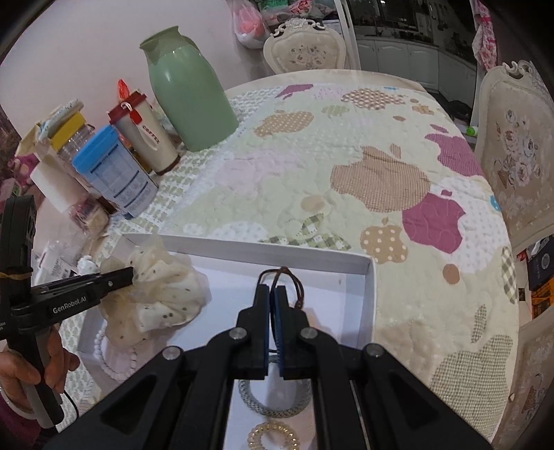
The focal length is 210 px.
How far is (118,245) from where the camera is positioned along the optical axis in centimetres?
27.1

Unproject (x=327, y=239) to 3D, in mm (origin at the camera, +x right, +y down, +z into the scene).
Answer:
(59, 2, 205)

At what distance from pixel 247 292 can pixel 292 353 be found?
5.00 inches

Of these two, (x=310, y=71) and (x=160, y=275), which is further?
(x=310, y=71)

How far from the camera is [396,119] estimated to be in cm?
28.5

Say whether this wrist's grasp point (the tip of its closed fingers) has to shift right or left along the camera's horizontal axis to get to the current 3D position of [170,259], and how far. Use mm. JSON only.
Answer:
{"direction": "left", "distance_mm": 103}

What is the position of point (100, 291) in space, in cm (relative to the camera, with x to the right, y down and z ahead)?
(-13.6, 4.4, 12.9)

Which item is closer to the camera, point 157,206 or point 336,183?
point 336,183

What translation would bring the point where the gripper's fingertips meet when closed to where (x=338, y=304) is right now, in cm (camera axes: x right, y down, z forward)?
(5.8, 2.0, 3.6)

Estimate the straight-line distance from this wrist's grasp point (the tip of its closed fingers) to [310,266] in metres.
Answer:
0.068

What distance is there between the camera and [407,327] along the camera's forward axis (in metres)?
0.135

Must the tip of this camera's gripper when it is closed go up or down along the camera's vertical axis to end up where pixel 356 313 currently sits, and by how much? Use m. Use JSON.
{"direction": "down", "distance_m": 0.027}

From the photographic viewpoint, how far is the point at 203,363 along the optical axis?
0.061m

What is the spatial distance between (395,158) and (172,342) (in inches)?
13.87

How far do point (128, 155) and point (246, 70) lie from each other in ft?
3.744

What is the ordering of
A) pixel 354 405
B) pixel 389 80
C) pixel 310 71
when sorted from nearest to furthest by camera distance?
pixel 354 405 → pixel 389 80 → pixel 310 71

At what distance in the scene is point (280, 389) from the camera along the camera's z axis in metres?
0.138

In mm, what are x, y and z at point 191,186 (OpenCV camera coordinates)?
(-126, -85, 334)

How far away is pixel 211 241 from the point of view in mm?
206

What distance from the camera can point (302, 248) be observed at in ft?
0.554

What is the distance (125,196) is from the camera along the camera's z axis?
316 mm

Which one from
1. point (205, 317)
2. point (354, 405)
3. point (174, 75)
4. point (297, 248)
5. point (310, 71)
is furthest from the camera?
point (310, 71)

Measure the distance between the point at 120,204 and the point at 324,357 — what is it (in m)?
0.403

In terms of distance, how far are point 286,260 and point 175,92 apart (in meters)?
0.364

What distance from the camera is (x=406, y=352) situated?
0.124 m

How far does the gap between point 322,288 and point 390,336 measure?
0.075m

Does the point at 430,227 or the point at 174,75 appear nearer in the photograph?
the point at 430,227
